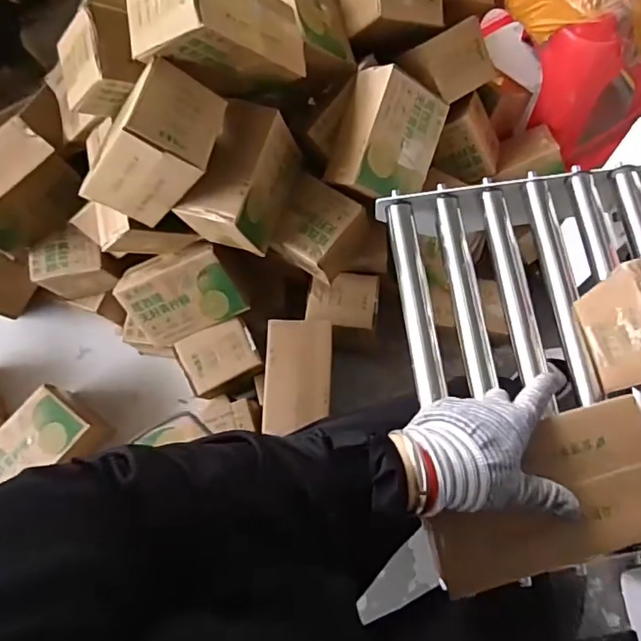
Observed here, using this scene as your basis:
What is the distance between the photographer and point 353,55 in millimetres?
859

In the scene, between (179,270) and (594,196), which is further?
(179,270)

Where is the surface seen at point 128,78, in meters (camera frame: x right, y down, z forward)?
(-0.237, -0.309, 0.722)

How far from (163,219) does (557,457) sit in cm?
61.4

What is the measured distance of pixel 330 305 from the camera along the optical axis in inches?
37.11

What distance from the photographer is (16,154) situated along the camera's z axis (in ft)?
2.98

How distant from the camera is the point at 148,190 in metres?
0.73

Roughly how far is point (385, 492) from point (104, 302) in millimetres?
878

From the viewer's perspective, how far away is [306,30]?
786mm

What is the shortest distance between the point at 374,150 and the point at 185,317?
414mm

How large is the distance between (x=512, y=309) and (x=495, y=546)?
26.1 centimetres

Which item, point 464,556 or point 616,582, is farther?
point 616,582

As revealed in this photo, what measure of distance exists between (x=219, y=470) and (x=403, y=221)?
14.44 inches

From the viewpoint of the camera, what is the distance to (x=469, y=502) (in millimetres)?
353

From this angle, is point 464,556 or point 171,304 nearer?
point 464,556

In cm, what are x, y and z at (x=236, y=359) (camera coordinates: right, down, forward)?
(-13.3, 6.3, 93.9)

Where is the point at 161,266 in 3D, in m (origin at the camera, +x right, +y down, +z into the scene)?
(-0.257, -0.093, 0.953)

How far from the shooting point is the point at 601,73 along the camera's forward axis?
0.83 metres

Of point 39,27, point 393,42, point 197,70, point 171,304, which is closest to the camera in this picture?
point 197,70

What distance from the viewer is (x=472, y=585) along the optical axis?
15.13 inches

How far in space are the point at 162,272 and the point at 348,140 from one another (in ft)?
1.19

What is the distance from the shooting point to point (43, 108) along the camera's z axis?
3.240ft

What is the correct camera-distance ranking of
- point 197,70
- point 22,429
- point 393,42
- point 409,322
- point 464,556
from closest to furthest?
point 464,556 → point 409,322 → point 197,70 → point 393,42 → point 22,429
